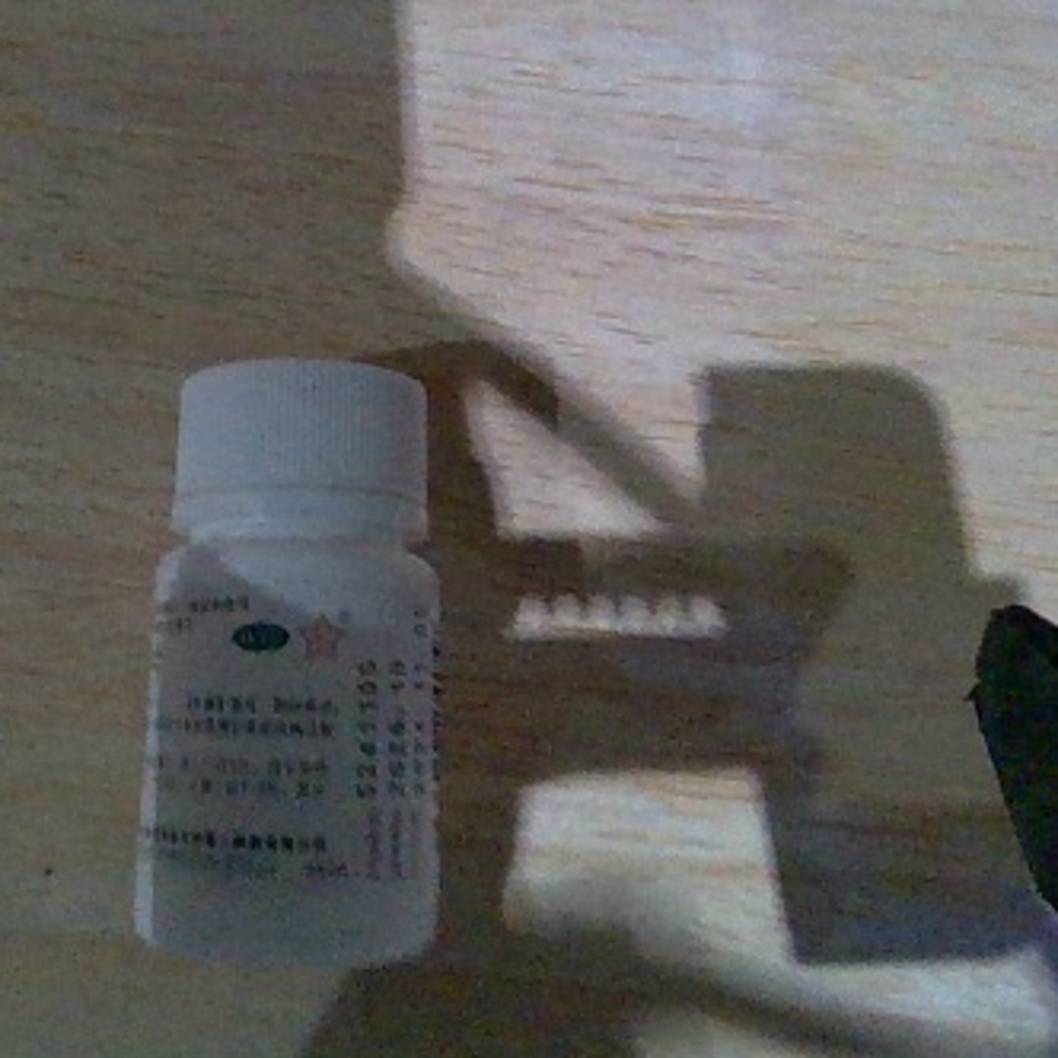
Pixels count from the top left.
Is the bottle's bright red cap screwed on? The bottle has its cap on, but the cap is white, not bright red.
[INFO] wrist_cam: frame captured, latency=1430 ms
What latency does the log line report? The log line reports a latency of 1430 ms.
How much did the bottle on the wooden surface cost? I can't tell what the bottle cost from this photo.
From the image, estimate how long the medicine bottle at pixel x=294, y=680 really is. 0.055 m
What does the medicine bottle at pixel x=294, y=680 measure across? 0.028 m
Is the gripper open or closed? I can't tell for sure, because only one dark piece shows at the right edge and no pair of fingers is in view.
